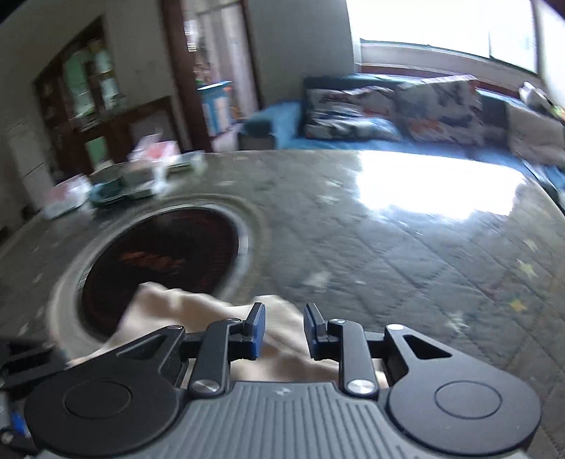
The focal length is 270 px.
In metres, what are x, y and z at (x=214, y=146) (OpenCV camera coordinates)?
(-0.776, -0.969, 2.881)

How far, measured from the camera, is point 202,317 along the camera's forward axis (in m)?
0.177

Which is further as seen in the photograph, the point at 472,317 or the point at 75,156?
the point at 75,156

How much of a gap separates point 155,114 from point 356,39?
1918 millimetres

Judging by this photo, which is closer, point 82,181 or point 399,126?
point 82,181

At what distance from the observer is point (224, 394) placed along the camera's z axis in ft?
0.172

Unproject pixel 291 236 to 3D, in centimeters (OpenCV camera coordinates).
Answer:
(1.0, 0.8, 29.1)

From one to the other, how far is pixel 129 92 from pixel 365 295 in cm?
302.9

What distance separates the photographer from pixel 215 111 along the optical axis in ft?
9.905

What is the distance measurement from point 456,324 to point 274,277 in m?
0.168

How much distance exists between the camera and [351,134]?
57.98 inches

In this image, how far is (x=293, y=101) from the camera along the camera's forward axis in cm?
176.6

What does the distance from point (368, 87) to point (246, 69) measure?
3.214 metres

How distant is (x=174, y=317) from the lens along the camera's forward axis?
18.0 cm

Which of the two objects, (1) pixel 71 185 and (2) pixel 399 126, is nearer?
(1) pixel 71 185

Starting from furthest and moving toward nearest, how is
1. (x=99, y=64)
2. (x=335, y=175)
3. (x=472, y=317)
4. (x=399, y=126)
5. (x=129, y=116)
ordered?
(x=99, y=64)
(x=129, y=116)
(x=399, y=126)
(x=335, y=175)
(x=472, y=317)

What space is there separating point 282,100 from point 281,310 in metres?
1.948

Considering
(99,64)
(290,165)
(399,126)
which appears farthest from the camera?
(99,64)

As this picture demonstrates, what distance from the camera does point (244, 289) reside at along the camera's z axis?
9.28 inches

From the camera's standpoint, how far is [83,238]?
1.204 ft

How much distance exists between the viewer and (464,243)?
0.241m

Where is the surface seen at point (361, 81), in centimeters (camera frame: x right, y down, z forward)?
(55.2, -105.2, 159.3)

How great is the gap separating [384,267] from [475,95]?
1.849 m
